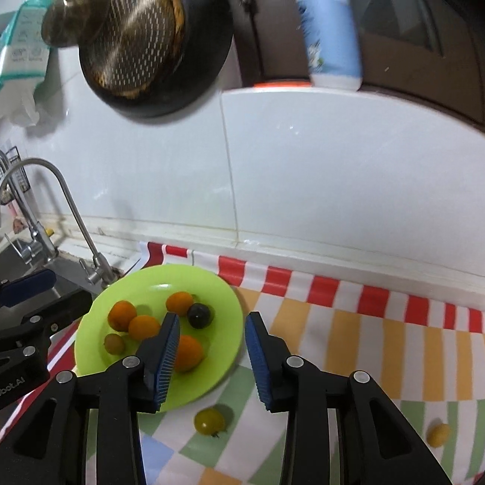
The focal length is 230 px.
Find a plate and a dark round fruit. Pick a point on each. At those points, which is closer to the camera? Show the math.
Plate: at (147, 288), depth ≈ 32.8 cm
Dark round fruit: at (199, 315), depth ≈ 25.8 cm
Compare the depths: 25.8 < 32.8
Answer: dark round fruit
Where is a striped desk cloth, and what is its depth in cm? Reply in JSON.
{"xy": [321, 320], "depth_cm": 25.2}
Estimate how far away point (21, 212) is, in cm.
41.2
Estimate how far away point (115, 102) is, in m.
0.228
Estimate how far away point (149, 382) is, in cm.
6.9
